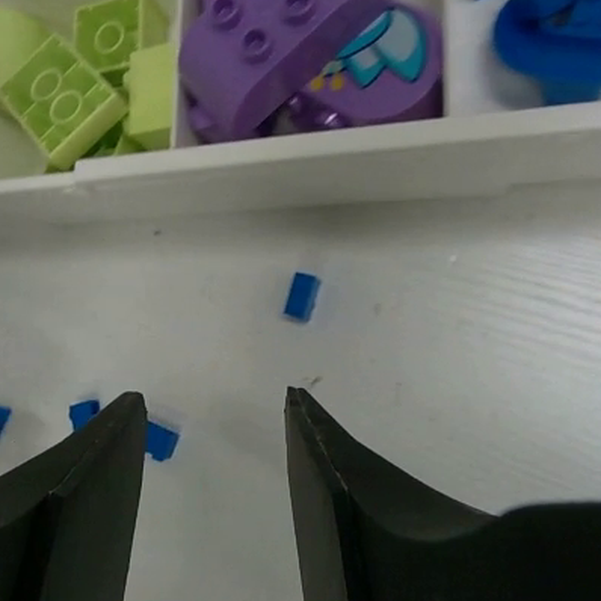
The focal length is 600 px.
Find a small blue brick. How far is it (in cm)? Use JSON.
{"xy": [160, 438], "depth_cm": 22.5}
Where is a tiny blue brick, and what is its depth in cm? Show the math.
Location: (304, 287)
Opposite edges: (294, 319), (309, 275)
Size in the image = sqrt((309 - 294)^2 + (319 - 275)^2) = 46 px
Actual size ≈ 1.6 cm
Distance from the camera = focal length * actual size / size in the image = 600 * 1.6 / 46 = 20.9 cm
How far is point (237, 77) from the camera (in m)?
0.175
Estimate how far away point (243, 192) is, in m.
0.198
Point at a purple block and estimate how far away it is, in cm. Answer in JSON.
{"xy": [278, 18], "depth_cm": 17.2}
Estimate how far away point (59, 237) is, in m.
0.259
